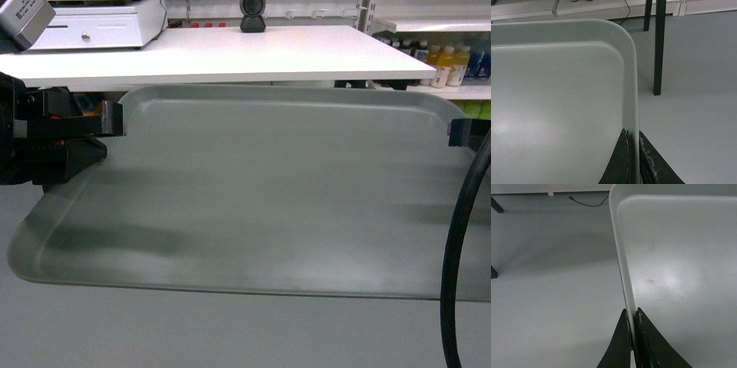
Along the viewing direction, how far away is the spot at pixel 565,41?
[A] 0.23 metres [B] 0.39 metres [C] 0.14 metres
C
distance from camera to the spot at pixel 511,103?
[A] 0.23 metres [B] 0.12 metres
B
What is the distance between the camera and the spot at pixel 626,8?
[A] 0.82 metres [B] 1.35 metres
B
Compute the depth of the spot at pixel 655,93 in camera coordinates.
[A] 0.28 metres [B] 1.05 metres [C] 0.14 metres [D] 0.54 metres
B
